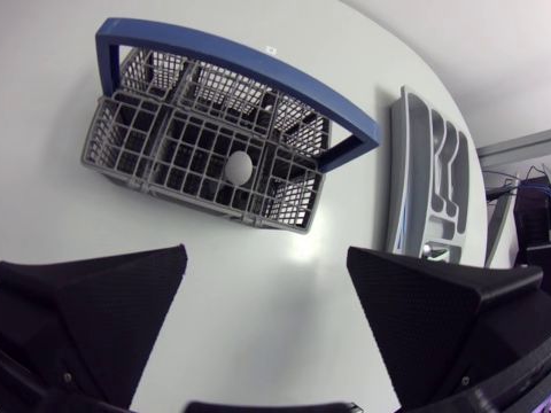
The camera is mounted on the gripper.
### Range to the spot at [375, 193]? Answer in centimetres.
About 44.3 cm

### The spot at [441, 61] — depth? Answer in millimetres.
About 594 mm

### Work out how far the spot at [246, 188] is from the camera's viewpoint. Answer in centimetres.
About 22.9 cm

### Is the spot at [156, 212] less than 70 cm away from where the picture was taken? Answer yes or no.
Yes

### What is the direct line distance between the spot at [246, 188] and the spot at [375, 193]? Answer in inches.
About 11.7 in

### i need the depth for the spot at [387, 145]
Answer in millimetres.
About 468 mm

